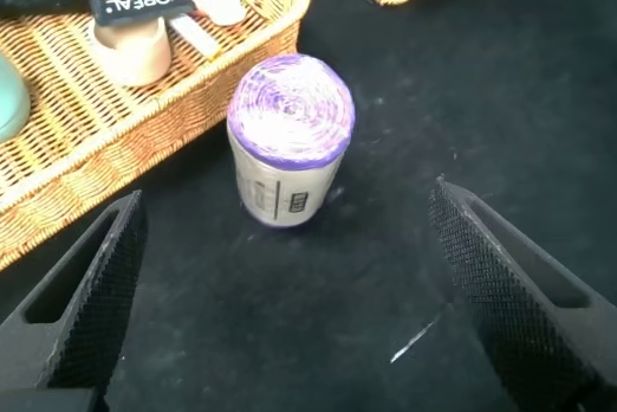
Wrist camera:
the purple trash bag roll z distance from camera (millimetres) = 188
